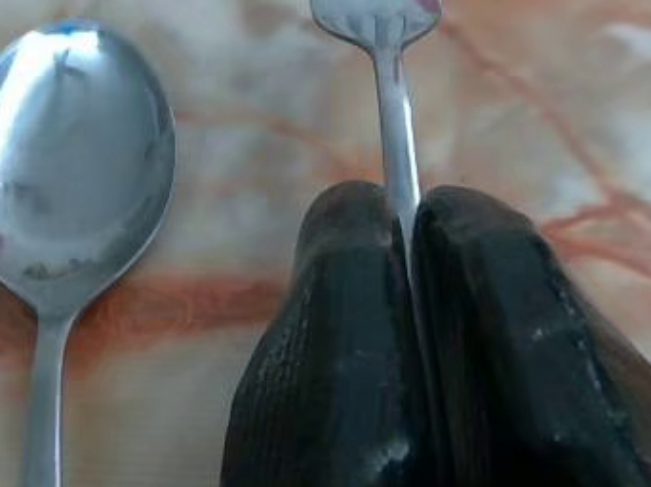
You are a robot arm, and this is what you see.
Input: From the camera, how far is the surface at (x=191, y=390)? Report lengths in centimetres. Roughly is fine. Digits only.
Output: 12
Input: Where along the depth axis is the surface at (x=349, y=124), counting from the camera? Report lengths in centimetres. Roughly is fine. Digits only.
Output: 14
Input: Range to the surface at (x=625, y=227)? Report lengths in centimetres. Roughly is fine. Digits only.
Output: 13
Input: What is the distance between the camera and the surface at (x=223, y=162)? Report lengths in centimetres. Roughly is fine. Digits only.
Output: 14
